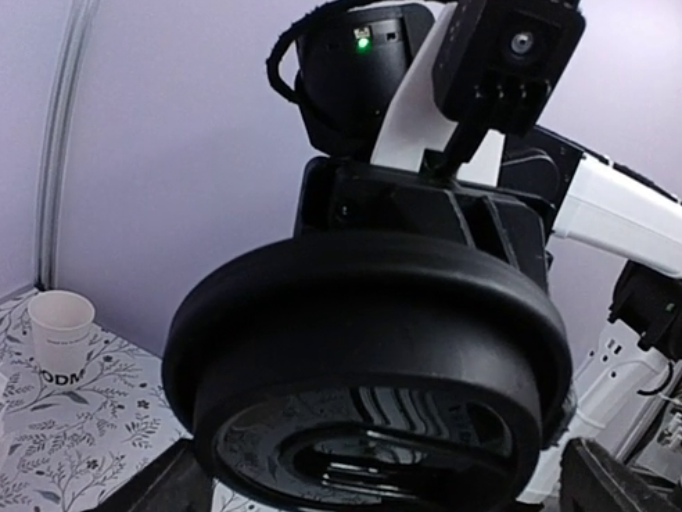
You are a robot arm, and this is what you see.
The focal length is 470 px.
<question>State the lateral offset of the lid seen at (x=361, y=361) with respect to the gripper tips. [metres]</question>
<answer>I'd say 0.004 metres to the left.</answer>
<question>For the hand to aim right at the lid seen at (x=361, y=361), up or down according to its camera?</question>
<answer>The gripper should go up.</answer>
